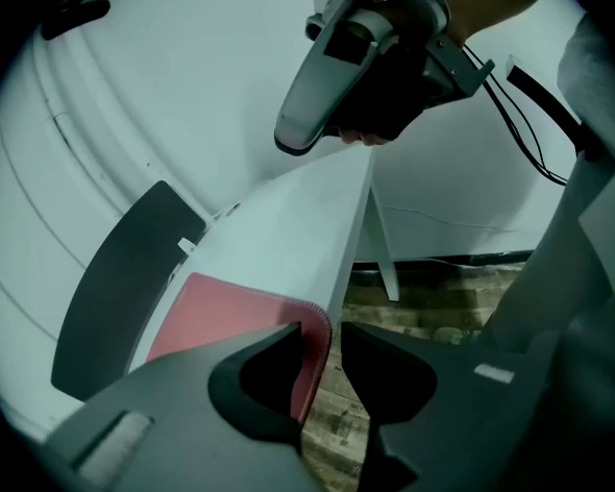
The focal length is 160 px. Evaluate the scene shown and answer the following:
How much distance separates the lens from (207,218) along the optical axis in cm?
56.7

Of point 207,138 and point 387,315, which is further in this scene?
point 387,315

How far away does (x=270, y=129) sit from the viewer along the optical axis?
427 millimetres

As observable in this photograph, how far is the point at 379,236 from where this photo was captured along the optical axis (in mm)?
459

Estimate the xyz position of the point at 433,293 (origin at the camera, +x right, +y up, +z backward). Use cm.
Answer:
(65.0, -24.6, -65.5)

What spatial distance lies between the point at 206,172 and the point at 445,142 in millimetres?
898

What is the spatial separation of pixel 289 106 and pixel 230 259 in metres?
0.259

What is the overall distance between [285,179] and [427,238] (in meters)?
0.536

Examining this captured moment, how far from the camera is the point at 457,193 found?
0.337 m

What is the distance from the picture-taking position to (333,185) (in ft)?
0.812

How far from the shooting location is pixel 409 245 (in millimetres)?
546

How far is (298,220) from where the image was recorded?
22.8 cm

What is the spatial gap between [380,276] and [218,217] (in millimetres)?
909

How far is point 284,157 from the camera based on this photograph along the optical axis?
490 mm

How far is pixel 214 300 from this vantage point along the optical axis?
209 millimetres

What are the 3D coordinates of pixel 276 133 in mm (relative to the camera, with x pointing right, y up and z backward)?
(-19, 67, -83)

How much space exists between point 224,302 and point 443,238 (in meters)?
0.671

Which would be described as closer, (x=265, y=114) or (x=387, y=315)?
(x=265, y=114)

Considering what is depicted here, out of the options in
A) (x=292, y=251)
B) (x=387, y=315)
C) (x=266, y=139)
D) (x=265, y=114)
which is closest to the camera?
(x=292, y=251)

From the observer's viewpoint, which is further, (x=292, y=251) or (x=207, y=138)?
(x=207, y=138)

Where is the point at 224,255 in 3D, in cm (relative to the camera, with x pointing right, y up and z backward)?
(-16.7, -1.9, -29.9)

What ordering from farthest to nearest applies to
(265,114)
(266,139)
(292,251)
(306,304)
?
1. (266,139)
2. (265,114)
3. (292,251)
4. (306,304)

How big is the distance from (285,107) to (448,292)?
3.158 feet
